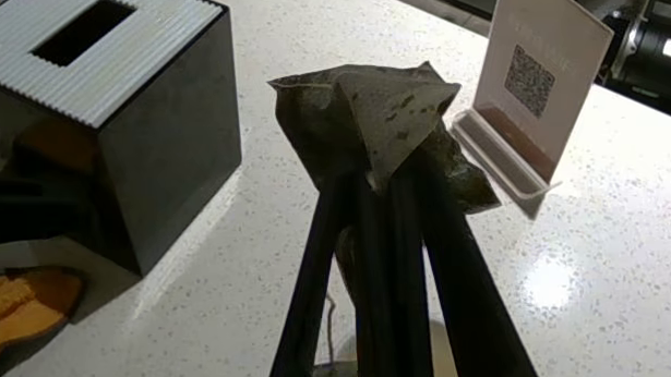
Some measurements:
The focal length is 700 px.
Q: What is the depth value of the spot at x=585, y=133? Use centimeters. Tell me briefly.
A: Depth: 60.0 centimeters.
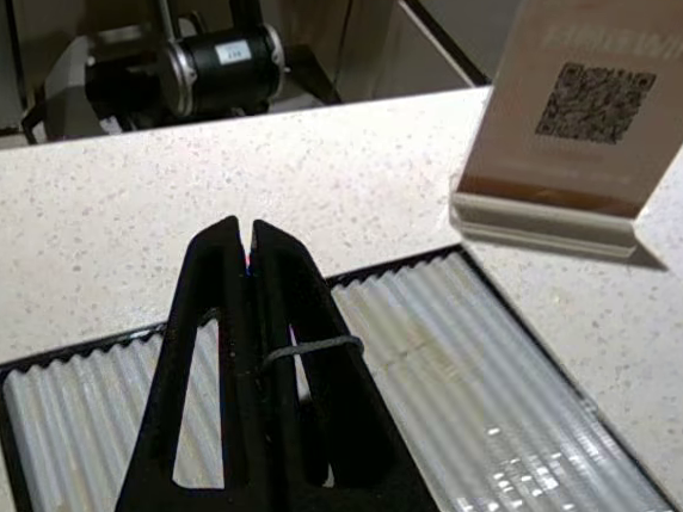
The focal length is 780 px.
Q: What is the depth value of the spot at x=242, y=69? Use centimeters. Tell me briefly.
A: Depth: 119.5 centimeters.
